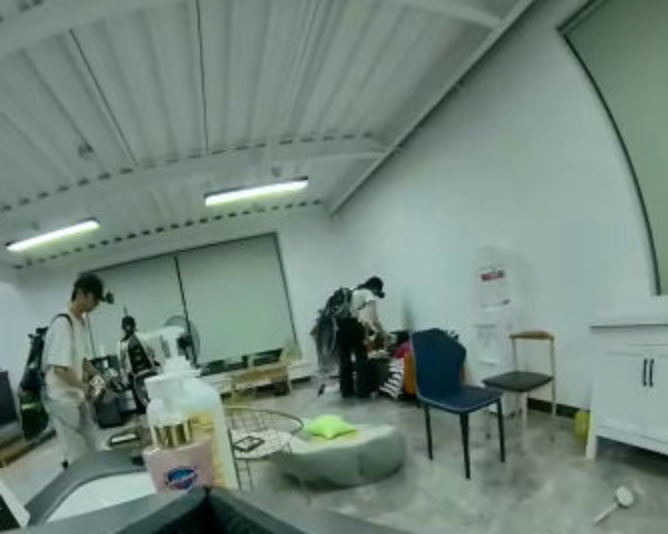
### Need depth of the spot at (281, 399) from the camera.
approximately 367.9 cm

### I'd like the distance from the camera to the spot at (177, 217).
approximately 415.4 cm

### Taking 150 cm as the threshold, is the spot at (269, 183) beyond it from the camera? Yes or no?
yes

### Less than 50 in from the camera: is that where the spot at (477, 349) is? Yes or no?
no

